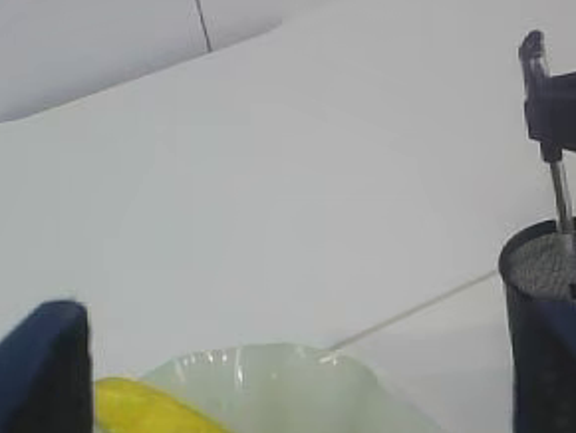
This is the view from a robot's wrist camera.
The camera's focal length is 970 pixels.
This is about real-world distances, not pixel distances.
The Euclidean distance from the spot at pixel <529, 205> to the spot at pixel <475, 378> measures 18.9 centimetres.
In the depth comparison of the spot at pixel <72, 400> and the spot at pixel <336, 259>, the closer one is the spot at pixel <72, 400>.
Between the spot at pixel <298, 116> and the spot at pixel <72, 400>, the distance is 84.4 centimetres.
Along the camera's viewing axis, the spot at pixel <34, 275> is 79.9 centimetres out.
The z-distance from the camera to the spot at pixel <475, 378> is 61.0 centimetres.
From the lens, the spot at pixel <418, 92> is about 93.9 centimetres away.
